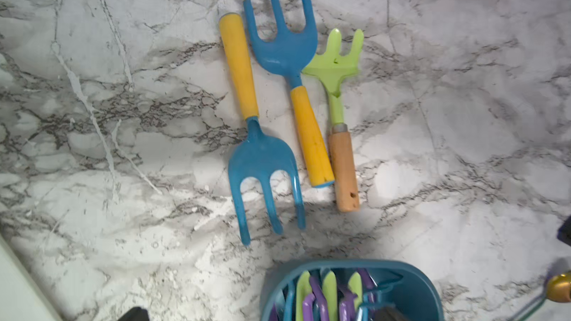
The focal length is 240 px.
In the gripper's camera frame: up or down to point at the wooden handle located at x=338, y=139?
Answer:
up
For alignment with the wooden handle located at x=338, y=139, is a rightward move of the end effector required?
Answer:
Yes
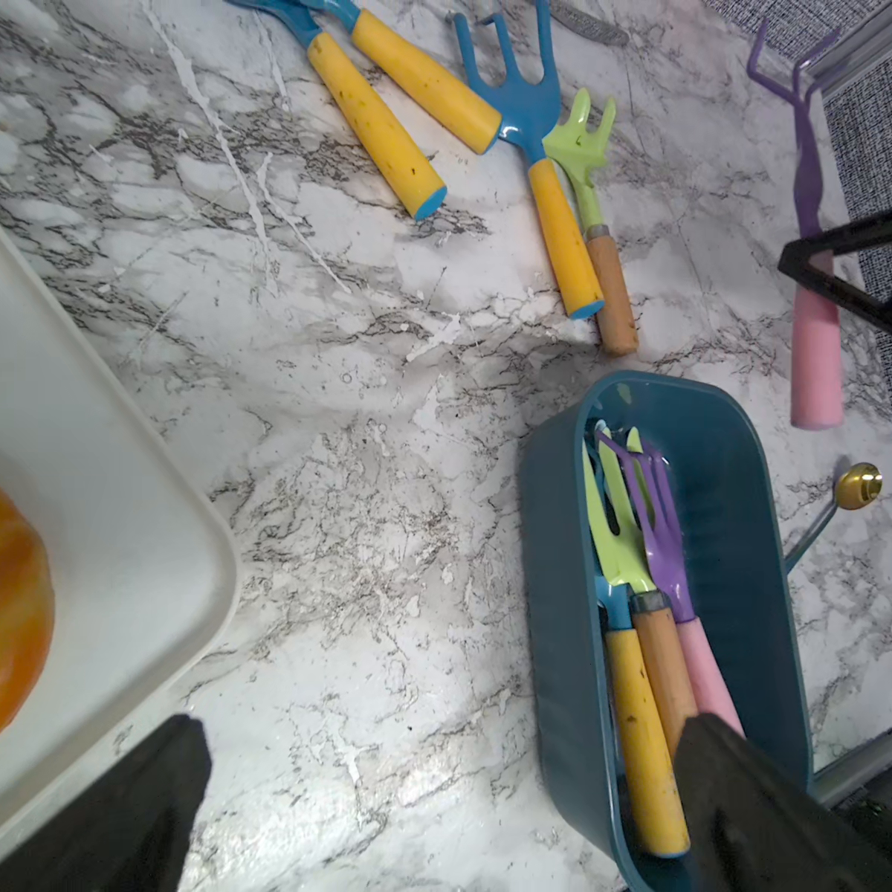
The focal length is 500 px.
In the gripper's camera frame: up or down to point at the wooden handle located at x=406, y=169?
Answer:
up
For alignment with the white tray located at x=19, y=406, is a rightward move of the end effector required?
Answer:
No
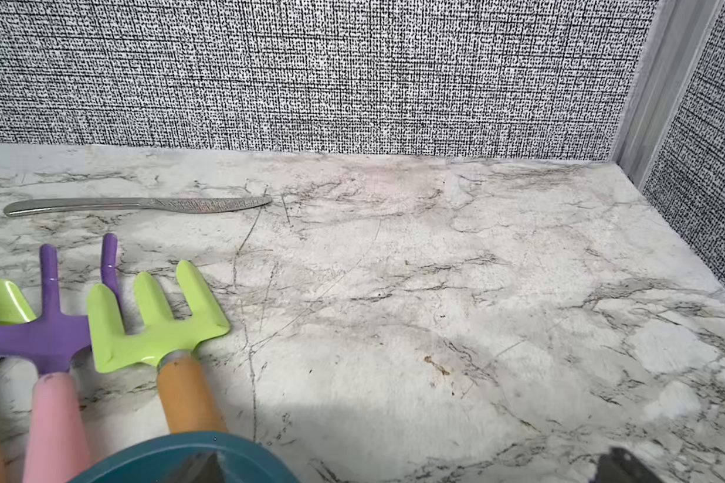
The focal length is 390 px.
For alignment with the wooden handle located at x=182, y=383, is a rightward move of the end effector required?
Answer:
No
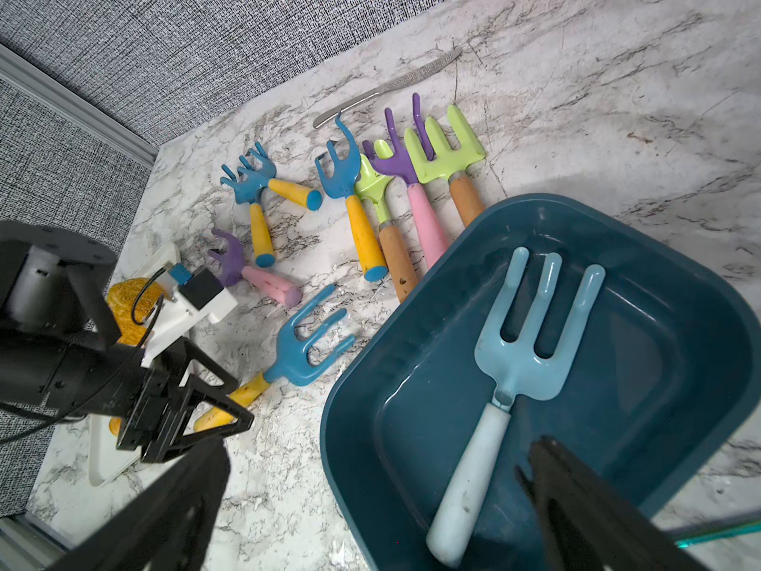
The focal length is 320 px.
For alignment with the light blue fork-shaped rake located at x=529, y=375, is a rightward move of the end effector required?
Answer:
Yes
